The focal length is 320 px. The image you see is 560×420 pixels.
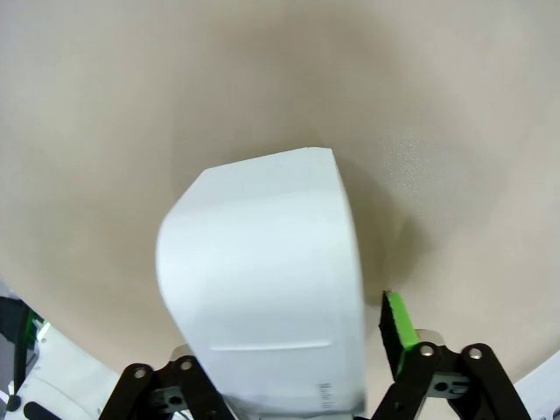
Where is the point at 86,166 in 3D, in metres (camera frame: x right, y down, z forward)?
(-0.101, -0.030, 0.136)

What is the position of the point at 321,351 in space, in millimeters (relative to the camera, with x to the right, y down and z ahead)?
(9, 33, 79)

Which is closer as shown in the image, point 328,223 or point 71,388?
point 328,223

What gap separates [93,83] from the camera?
0.115 meters

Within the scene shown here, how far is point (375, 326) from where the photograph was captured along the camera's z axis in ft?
0.564

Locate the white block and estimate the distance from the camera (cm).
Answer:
(262, 279), 6.9 cm

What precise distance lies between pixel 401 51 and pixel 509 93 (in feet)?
0.175

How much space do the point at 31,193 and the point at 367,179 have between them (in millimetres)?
188

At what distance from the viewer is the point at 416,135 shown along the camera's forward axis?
0.389ft

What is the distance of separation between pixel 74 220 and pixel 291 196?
14.4 centimetres

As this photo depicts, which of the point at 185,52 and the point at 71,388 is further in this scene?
the point at 71,388

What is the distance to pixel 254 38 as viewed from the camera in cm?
10.5

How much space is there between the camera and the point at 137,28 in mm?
104

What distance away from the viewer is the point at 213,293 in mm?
72

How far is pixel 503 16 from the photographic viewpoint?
0.287ft

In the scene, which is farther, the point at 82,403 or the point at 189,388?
the point at 82,403

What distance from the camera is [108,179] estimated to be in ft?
0.454

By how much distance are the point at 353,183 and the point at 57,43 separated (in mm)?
157
